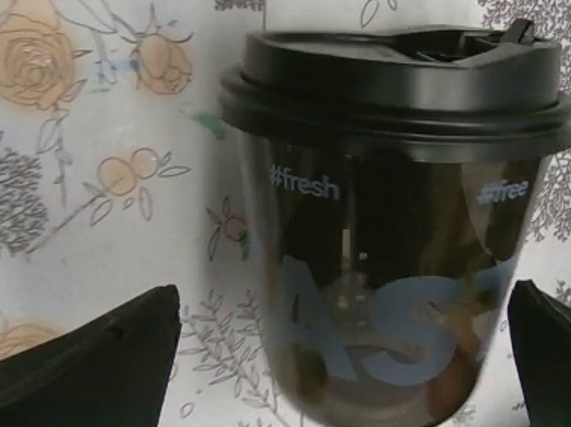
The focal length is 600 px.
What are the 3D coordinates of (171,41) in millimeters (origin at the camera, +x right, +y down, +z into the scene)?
(-36, -54, 193)

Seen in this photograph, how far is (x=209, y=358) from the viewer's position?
0.214m

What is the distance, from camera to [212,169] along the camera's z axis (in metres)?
0.201

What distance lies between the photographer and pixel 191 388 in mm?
216

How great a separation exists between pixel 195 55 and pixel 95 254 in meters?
0.074

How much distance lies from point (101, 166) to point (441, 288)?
4.72 inches

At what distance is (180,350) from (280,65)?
11.9 centimetres

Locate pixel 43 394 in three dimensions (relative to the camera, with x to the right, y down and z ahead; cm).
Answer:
(-3.4, 2.6, 8.8)

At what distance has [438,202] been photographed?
125 mm

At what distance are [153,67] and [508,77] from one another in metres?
0.115

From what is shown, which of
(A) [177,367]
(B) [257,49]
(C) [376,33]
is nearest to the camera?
(B) [257,49]

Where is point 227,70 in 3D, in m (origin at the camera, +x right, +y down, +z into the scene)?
(-0.018, -0.046, 0.193)

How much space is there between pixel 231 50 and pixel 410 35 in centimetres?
5.7

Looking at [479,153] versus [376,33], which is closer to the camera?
[479,153]

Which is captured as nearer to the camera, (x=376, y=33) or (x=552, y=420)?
(x=552, y=420)

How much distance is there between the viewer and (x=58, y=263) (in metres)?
0.206

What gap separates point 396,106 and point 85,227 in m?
0.124

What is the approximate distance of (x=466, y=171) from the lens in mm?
122

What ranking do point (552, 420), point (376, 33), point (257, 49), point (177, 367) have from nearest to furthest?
point (552, 420), point (257, 49), point (376, 33), point (177, 367)

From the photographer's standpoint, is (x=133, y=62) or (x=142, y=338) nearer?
(x=142, y=338)

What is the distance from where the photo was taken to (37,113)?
0.643 feet

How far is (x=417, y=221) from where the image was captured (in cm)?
12.6

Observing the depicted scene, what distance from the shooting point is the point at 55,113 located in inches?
7.73
